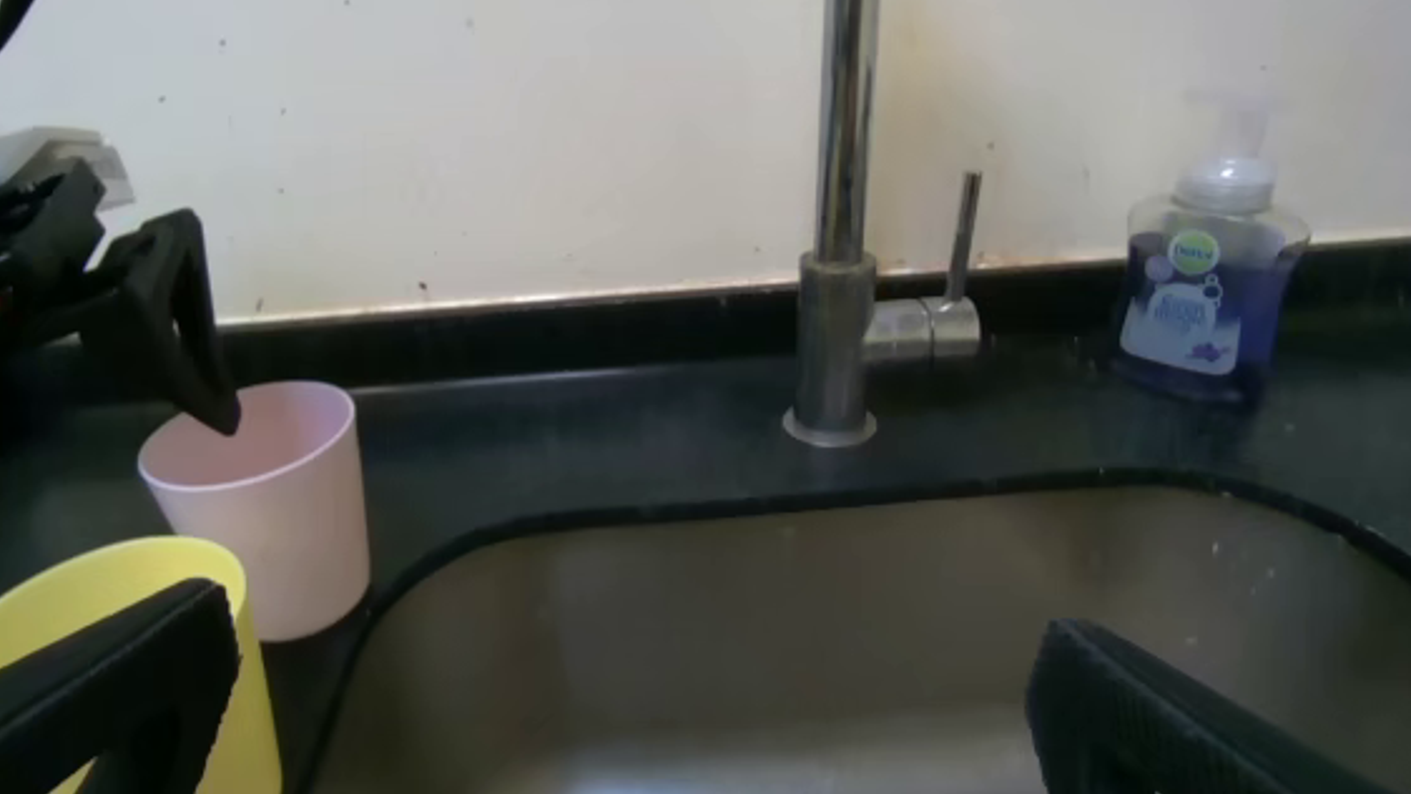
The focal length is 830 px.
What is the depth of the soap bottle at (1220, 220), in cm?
43.7
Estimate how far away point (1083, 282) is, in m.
0.511
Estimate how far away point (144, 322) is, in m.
0.248
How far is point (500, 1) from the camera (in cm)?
43.3
